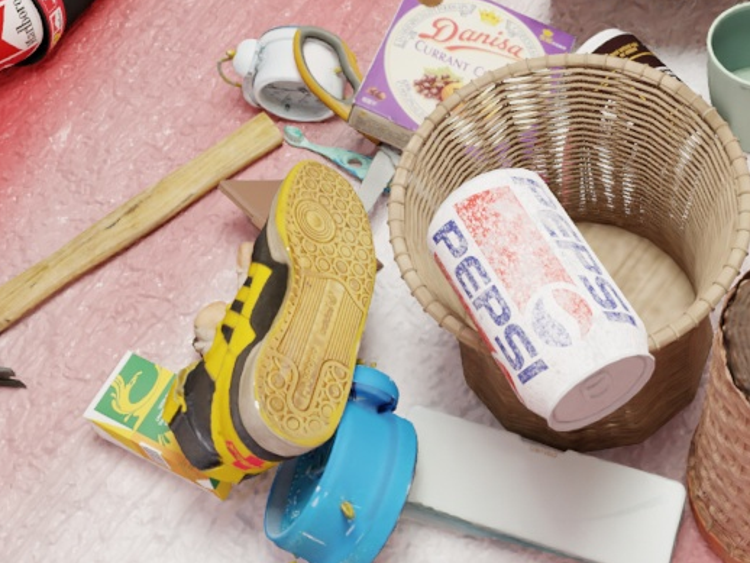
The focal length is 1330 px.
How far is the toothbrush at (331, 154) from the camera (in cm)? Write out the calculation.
Edge pixels: (282, 135), (369, 170)
True size across the line of sight ≈ 7.8 cm
Apparent size = √((369 - 282)² + (170 - 135)²) = 94 px
Depth = focal length × true size / apparent size = 1330 × 7.8 / 94 = 110.4 cm
